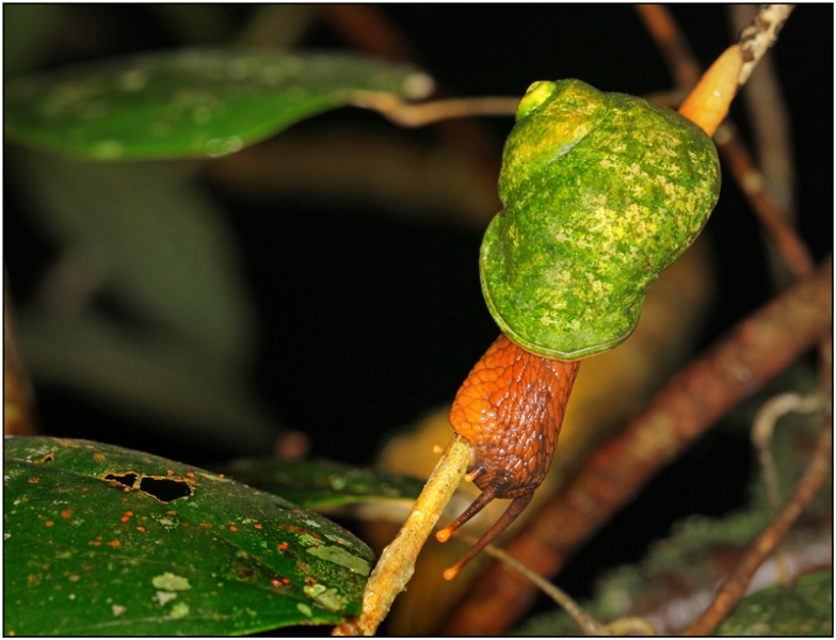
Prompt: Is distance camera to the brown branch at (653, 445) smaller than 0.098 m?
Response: No.

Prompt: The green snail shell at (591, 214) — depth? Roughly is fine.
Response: Approximately 0.15 m.

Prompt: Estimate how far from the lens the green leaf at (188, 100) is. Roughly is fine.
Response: Approximately 0.23 m.

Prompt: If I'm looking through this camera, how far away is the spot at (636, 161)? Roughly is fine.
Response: Approximately 0.15 m.

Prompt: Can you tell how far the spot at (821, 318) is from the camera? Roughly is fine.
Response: Approximately 0.23 m.

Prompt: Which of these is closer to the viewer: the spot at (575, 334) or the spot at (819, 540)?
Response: The spot at (575, 334).

